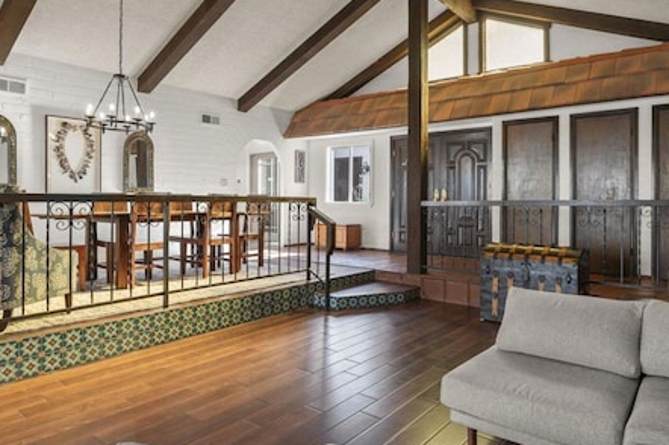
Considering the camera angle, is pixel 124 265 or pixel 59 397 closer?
pixel 59 397

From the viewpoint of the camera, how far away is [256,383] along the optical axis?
3.10 meters

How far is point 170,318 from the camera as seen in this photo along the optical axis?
398 cm

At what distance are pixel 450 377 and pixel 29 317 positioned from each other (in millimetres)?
2685

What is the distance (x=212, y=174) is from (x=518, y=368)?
6789 millimetres

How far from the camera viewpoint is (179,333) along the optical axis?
13.2ft

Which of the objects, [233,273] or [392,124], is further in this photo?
[392,124]

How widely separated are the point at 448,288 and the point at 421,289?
1.15ft

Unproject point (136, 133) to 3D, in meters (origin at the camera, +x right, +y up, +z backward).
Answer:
(-2.90, 1.31, -7.08)

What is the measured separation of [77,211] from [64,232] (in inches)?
14.5

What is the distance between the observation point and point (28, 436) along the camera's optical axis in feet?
8.03

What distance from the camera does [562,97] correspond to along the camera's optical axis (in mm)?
5947

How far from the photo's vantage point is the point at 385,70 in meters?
8.63

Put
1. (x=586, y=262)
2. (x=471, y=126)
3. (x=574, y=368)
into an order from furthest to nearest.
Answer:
(x=471, y=126)
(x=586, y=262)
(x=574, y=368)

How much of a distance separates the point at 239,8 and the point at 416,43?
7.86ft

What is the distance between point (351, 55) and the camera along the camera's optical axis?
8069mm

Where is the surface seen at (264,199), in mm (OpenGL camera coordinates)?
(-684, 236, -4710)

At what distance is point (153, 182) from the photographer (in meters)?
7.32

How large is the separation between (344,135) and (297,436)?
6.88 meters

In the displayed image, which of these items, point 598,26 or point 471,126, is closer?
point 598,26

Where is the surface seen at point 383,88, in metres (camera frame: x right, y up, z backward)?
(0.91, 2.46, -8.66)

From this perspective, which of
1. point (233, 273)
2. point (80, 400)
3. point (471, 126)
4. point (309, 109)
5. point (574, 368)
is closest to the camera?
point (574, 368)

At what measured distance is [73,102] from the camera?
6530mm
